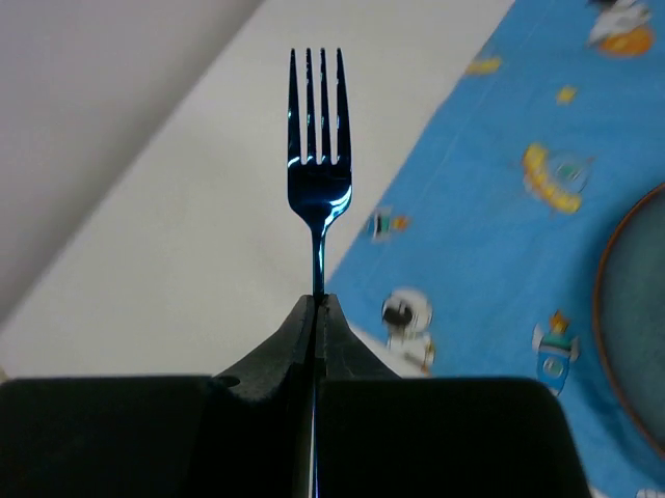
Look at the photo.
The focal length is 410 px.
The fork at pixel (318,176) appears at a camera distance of 5.7 inches.
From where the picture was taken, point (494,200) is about 12.0 inches away.
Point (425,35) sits 14.7 inches from the camera.
